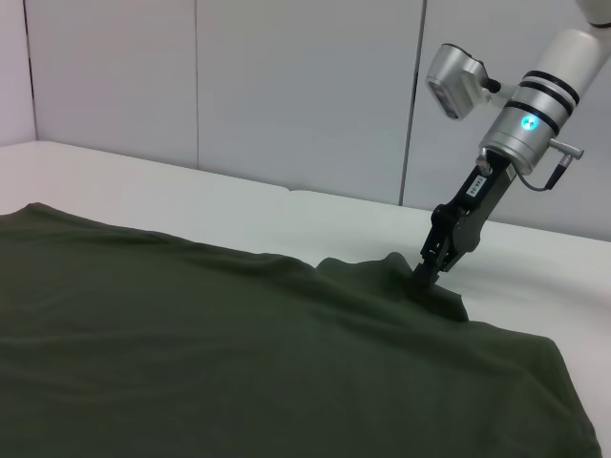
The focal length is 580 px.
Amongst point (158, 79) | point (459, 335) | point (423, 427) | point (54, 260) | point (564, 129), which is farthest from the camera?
point (158, 79)

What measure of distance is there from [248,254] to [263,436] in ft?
1.00

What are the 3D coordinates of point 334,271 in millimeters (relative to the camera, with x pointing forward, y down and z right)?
(638, 42, 39)

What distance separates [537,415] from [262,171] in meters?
0.69

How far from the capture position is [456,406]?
0.42 meters

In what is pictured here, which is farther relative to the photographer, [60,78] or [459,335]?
[60,78]

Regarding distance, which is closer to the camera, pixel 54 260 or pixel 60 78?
pixel 54 260

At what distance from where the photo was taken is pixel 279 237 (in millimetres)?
762

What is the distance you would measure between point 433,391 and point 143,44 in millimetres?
831

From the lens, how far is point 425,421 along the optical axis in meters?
0.41

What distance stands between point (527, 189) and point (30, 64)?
935mm

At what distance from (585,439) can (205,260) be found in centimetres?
41.1

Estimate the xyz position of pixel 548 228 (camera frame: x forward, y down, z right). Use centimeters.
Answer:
(84.7, -0.7, 36.0)

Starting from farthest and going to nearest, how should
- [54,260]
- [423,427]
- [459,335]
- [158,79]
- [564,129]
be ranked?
[158,79]
[564,129]
[54,260]
[459,335]
[423,427]

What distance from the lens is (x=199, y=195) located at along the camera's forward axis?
0.92m

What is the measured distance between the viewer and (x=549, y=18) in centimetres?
77.3

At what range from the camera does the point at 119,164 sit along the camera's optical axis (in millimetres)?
1063

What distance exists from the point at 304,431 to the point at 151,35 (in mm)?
829

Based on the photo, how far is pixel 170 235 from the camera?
743 millimetres

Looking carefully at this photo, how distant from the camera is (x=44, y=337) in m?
0.49

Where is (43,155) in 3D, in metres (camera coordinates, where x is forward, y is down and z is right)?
(1.081, -0.144, -0.471)

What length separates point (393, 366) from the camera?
1.547 feet

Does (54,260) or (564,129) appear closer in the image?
(54,260)
